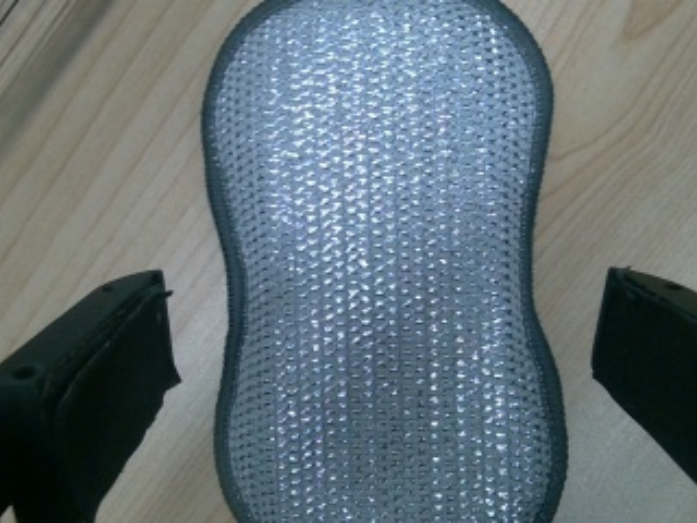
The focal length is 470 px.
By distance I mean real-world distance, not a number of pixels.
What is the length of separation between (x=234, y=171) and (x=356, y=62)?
0.146 ft

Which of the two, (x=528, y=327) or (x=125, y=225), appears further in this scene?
(x=125, y=225)

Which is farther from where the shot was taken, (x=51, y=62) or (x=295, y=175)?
(x=51, y=62)

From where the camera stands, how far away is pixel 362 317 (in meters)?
0.128

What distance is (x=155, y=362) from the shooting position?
0.082 m

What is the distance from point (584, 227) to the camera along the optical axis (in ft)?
0.454

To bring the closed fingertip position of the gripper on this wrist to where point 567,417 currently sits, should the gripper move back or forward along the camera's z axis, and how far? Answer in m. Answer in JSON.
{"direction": "forward", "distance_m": 0.026}

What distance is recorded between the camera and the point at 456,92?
126mm

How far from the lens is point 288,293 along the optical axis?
0.429 ft

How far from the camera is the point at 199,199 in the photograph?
0.481 ft

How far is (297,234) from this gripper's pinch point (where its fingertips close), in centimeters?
2.9

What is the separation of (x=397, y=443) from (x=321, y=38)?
0.111 m

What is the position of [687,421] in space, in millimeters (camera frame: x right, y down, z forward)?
(52, 25, 74)

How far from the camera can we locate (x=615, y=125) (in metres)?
0.138

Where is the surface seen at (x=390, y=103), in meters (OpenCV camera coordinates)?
(0.011, -0.042, 0.126)

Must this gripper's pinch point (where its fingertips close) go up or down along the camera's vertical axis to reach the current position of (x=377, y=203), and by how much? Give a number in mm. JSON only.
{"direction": "up", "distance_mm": 23}

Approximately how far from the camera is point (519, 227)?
0.129 meters

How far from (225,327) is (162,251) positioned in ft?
0.103

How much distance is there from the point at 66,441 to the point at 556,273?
0.416ft

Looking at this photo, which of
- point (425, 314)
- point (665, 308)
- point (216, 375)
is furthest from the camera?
point (216, 375)

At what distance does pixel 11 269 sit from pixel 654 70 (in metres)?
0.207

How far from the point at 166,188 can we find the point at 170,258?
0.072 ft

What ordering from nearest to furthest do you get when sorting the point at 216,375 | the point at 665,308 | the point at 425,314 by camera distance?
the point at 665,308, the point at 425,314, the point at 216,375

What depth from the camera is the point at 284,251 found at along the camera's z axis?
13.1 cm

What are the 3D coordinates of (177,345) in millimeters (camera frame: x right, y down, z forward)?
(-54, 27, 148)

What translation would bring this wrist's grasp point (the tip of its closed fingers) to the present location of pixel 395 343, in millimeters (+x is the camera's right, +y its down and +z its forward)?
(7, 14, 13)

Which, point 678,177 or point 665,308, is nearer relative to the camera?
point 665,308
